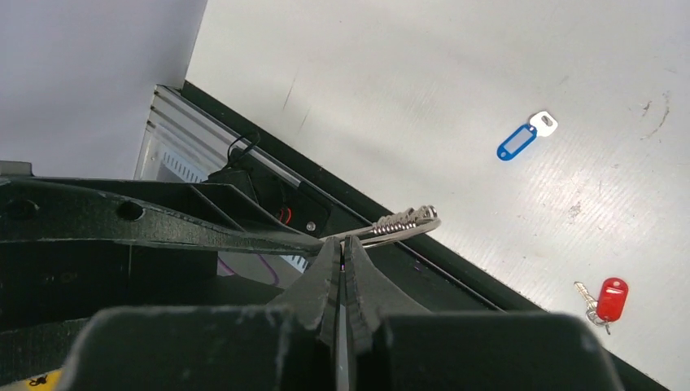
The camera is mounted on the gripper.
Query: Would turning the camera to the left make the blue-tagged key at (542, 125) drift toward the edge of the frame?
Result: Yes.
Query: If the photo is cropped starting at the upper edge, would the red key at (614, 287) be removed before the blue-tagged key at (542, 125)?
Result: No.
